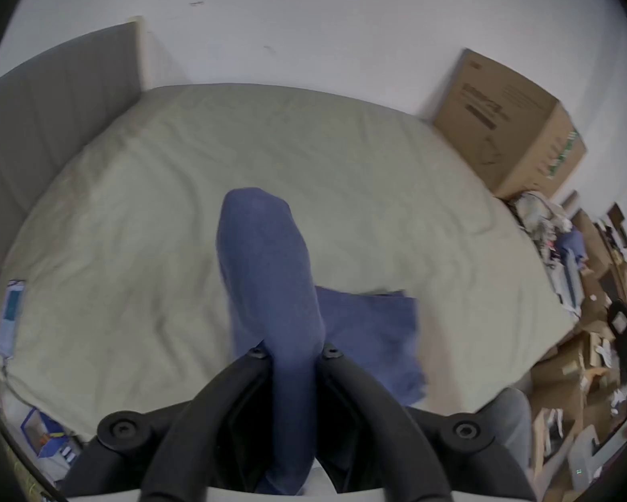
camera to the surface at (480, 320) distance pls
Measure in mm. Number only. 365
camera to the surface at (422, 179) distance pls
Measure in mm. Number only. 592
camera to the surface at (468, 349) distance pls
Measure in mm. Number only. 326
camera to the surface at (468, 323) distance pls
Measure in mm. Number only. 355
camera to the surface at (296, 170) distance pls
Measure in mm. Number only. 474
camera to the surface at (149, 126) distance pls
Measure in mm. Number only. 482
